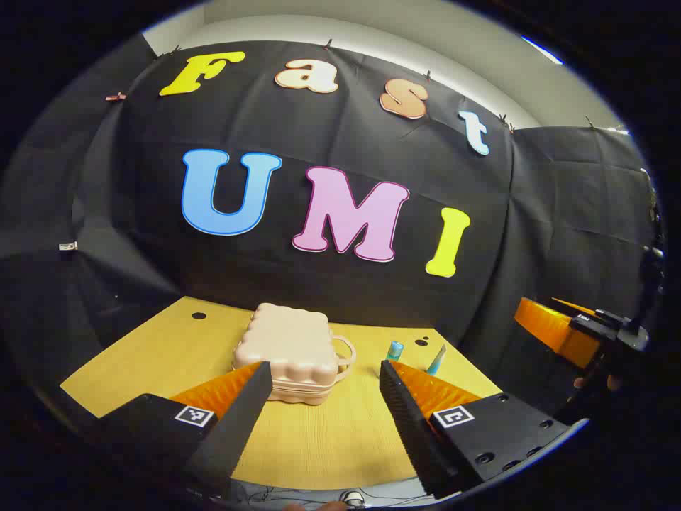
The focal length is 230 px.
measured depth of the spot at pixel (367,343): 79 cm.
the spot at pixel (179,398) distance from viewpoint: 7 cm.
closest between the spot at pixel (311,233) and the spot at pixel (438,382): The spot at pixel (438,382).
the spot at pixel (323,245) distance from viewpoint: 75 cm.
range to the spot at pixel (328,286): 83 cm.
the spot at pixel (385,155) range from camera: 72 cm.
